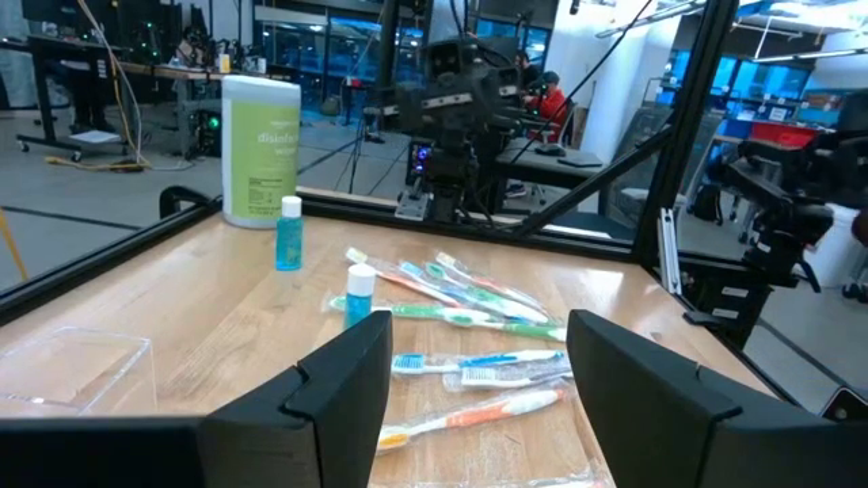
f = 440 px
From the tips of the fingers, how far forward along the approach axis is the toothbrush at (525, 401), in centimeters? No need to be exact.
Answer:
Roughly 21 centimeters.
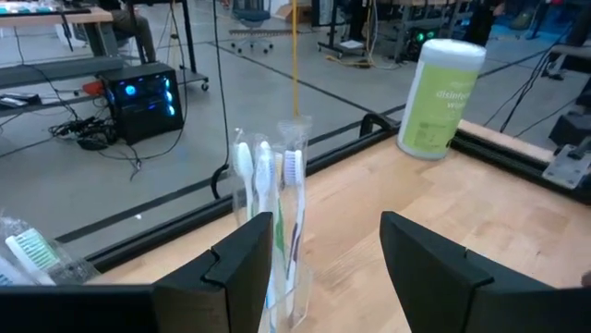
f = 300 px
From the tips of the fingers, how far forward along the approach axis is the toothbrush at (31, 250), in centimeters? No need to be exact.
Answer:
Roughly 7 centimeters.
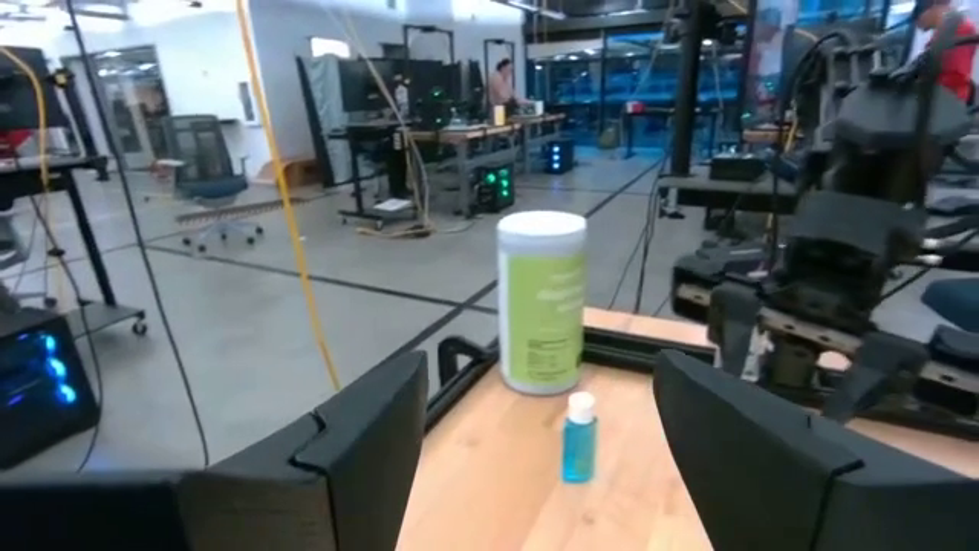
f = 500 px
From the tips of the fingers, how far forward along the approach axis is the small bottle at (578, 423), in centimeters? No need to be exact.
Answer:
Roughly 29 centimeters.
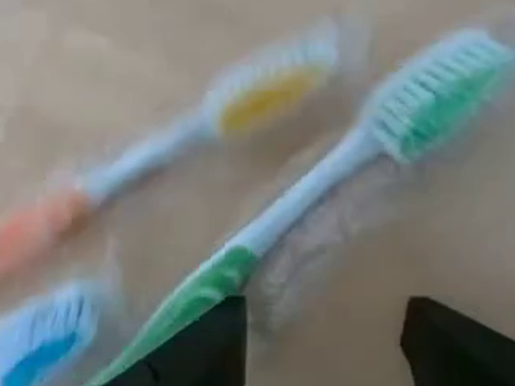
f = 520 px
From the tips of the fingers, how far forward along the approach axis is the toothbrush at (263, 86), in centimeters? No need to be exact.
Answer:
Roughly 3 centimeters.
